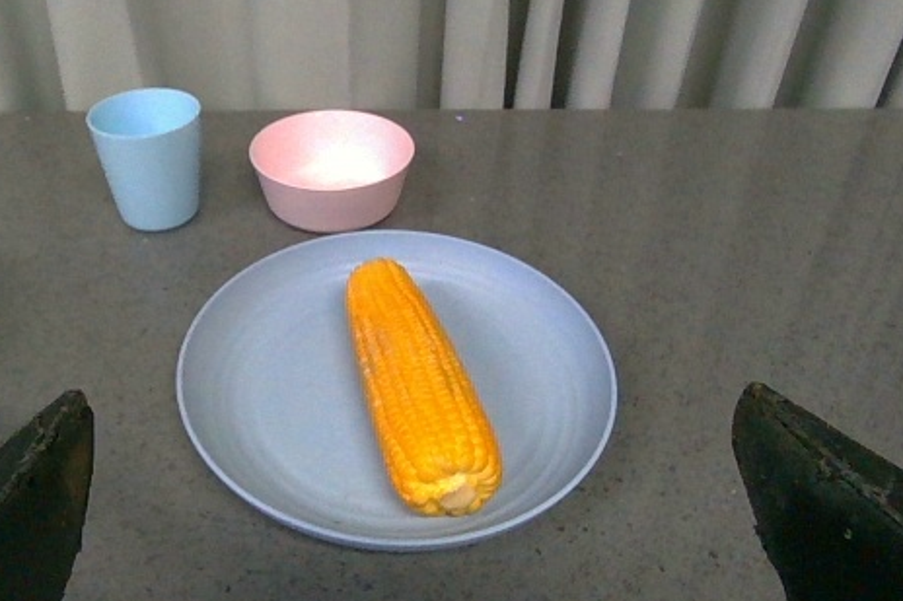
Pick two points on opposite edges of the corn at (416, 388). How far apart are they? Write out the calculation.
Actual size ~ 4.7 cm
Endpoints: (369, 404), (465, 372)
Size in the image = sqrt((465 - 369)**2 + (404 - 372)**2) = 101 px
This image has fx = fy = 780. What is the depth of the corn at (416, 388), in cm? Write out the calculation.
Depth = focal length * actual size / size in the image = 780 * 4.7 / 101 = 36.3 cm
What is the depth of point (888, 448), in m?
0.38
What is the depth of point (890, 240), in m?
0.54
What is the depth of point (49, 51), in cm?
70.5
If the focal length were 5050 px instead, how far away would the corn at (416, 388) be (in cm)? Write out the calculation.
Depth = focal length * actual size / size in the image = 5050 * 4.7 / 101 = 235.0 cm
